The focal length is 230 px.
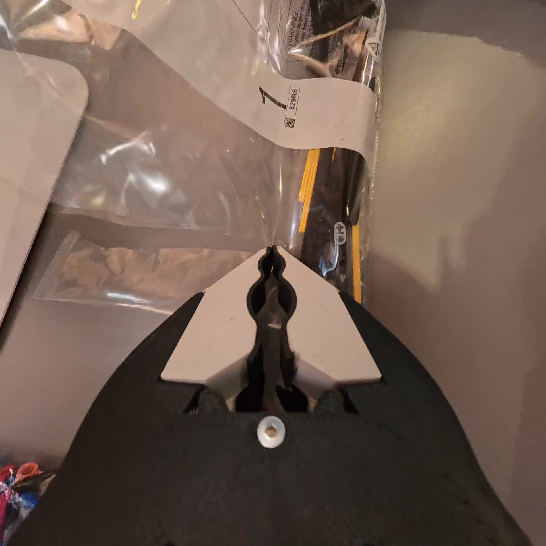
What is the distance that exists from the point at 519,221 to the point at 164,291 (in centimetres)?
25.3

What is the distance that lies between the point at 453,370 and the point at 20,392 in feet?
0.862

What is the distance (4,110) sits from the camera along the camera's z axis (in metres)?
0.159

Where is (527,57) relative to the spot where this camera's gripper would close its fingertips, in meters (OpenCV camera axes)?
(0.211, -0.163, 0.039)

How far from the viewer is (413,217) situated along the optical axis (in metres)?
0.163

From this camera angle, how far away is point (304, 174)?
0.155 meters

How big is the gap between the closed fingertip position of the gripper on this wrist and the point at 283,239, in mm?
10

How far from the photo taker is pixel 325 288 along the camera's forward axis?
3.87 inches

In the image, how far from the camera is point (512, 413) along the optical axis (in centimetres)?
14.3

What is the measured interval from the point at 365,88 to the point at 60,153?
0.681ft

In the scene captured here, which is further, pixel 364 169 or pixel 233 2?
pixel 233 2

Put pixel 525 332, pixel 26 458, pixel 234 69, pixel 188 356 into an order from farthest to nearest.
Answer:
pixel 234 69 > pixel 525 332 > pixel 26 458 > pixel 188 356

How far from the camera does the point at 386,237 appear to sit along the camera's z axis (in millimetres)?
160

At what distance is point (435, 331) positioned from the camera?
0.150 meters

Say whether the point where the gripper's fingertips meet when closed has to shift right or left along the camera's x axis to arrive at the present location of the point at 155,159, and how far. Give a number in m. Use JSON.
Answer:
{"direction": "left", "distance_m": 0.083}

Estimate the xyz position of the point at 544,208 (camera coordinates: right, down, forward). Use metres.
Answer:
(0.199, -0.047, 0.168)

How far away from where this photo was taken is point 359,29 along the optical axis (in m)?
0.153

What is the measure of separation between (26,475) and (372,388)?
0.185 metres

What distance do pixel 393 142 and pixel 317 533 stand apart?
0.696ft

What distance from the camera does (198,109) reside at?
0.558 feet

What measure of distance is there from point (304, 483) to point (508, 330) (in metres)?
0.186

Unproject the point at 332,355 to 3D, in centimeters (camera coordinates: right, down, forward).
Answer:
(1.8, 2.5, 7.0)

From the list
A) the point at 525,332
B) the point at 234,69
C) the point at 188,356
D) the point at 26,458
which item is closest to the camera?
the point at 188,356

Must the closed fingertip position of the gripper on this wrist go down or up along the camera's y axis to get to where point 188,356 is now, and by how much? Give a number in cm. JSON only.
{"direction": "down", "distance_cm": 4.1}

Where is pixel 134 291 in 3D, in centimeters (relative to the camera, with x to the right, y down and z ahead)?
(-8.8, 1.2, 14.6)
